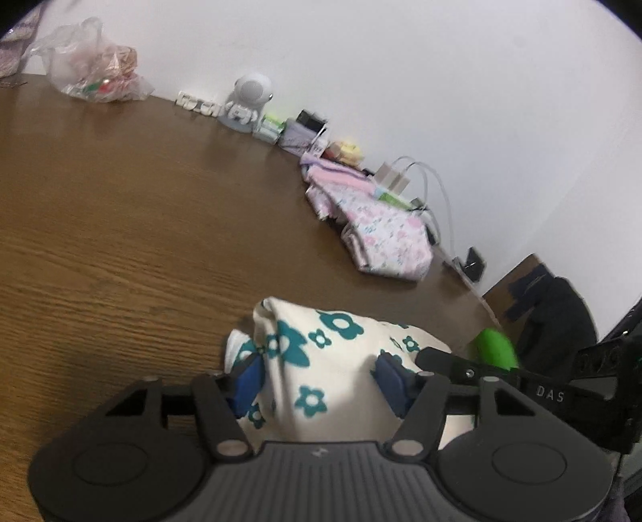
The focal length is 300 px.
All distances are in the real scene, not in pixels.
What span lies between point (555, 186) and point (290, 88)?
98.3 cm

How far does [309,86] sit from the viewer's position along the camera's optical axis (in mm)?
580

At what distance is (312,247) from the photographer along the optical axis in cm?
35.5

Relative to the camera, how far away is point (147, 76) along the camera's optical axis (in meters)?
0.448

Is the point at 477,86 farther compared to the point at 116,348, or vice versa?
the point at 477,86

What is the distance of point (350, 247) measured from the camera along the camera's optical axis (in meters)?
0.409

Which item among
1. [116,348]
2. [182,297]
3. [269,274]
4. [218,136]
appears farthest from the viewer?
[218,136]

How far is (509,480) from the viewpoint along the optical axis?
43 millimetres

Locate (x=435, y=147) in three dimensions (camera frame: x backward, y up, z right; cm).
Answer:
(-71.3, 36.9, 30.4)

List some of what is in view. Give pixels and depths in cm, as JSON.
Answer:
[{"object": "dark chair", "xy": [553, 304], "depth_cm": 73.4}, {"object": "brown wooden table", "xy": [120, 240], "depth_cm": 18.5}]

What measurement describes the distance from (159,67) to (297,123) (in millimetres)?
354

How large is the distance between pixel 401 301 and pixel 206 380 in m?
0.340

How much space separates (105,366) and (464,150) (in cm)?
89.2

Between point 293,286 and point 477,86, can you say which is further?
point 477,86

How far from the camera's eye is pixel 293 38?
492 mm

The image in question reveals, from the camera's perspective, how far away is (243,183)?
370 mm

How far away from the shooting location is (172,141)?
0.342m

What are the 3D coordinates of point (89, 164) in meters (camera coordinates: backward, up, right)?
(-0.210, 0.117, -0.230)
